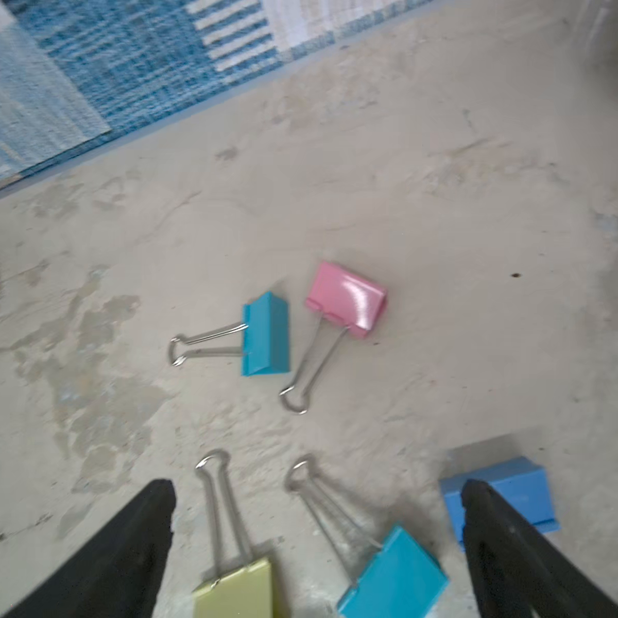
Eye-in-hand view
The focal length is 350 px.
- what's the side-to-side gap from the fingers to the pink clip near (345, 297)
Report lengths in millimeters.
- About 17 millimeters right.
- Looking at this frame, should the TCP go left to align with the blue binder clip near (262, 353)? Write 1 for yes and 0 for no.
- 1
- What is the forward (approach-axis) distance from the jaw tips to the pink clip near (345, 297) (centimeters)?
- 15.1 centimeters more.
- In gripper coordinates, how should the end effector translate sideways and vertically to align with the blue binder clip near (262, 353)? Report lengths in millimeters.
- The gripper should go 38 millimeters left and 43 millimeters down.
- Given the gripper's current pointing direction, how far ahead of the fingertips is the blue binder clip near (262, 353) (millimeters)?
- Looks like 134 millimeters.
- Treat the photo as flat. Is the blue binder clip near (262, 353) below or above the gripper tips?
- The blue binder clip near (262, 353) appears above the gripper tips in the photo.
